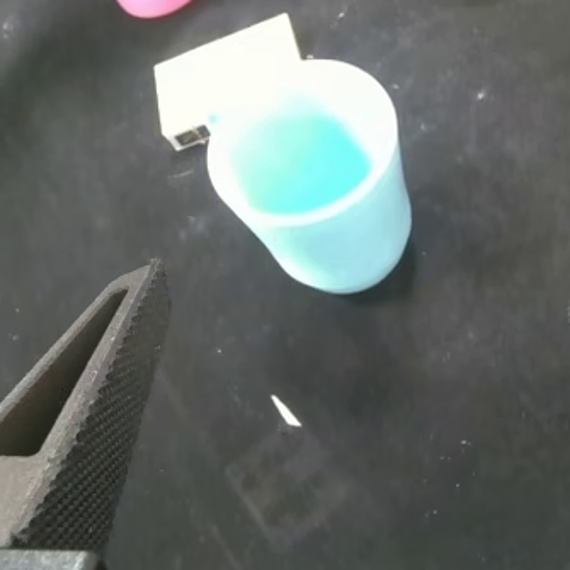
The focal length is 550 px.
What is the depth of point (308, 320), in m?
0.297
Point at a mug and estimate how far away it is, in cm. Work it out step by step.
Location: (317, 171)
Edges: (262, 97), (400, 258)
Apparent size = sqrt((400 - 262)^2 + (258 - 97)^2) = 212 px
Actual size: about 10.1 cm
Distance from the camera = focal length * actual size / apparent size = 550 * 10.1 / 212 = 26.2 cm
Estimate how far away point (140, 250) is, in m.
0.341
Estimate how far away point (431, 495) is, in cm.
25.1
